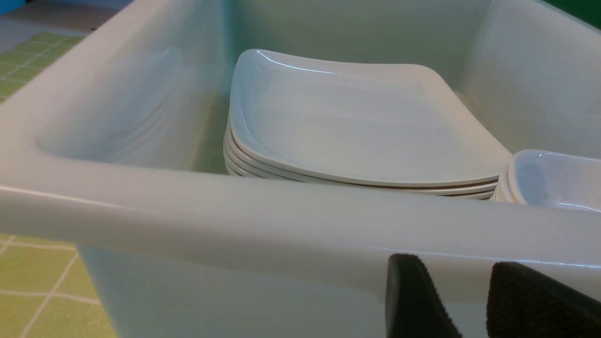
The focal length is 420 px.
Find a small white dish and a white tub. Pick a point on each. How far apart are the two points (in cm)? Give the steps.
Small white dish: pixel (358, 123), depth ≈ 40.1 cm
White tub: pixel (238, 257), depth ≈ 12.3 cm
Difference across the image ≈ 10.2 cm
Depth difference = 40.1 − 12.3 = 27.8 cm
Distance = √(difference across the image² + depth difference²) = √(10.2² + 27.8²) = 29.6 cm
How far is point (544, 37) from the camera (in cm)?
43.1
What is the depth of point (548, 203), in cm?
27.6
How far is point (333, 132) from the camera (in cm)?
37.8
